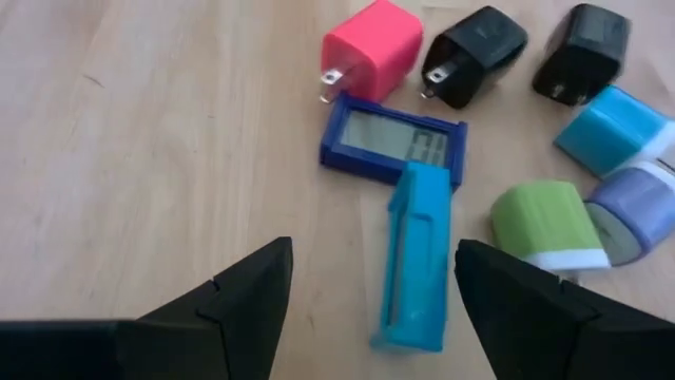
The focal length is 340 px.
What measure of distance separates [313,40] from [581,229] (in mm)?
161

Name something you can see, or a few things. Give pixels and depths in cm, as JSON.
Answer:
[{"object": "grey screen", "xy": [396, 139], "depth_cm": 15.4}, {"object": "pink-red plug cube", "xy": [371, 48], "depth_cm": 15.0}, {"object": "light blue block", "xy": [614, 129], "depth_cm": 14.8}, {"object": "teal-blue bar", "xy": [416, 259], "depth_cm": 10.9}]

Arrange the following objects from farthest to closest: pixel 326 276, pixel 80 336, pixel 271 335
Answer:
1. pixel 326 276
2. pixel 271 335
3. pixel 80 336

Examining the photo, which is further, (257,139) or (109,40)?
(109,40)

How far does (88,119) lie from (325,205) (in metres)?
0.120

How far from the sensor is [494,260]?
3.43 inches

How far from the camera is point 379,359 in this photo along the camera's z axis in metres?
0.124

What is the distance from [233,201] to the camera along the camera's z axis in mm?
148

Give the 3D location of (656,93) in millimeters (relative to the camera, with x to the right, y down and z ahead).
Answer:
(184, -58, 199)

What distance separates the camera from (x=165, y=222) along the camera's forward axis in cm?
14.1

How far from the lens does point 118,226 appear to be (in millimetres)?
139

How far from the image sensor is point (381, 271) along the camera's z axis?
139 mm

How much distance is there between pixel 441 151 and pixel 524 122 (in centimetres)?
6.2

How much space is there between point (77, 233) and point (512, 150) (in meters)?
0.198

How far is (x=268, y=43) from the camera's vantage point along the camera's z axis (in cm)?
19.3

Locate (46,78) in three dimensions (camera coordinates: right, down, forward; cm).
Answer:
(-14.6, -5.7, 17.0)

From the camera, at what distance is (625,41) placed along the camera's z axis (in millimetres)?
168
